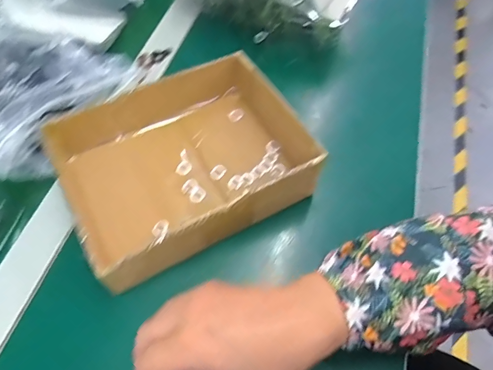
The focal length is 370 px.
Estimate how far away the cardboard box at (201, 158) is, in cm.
33.7
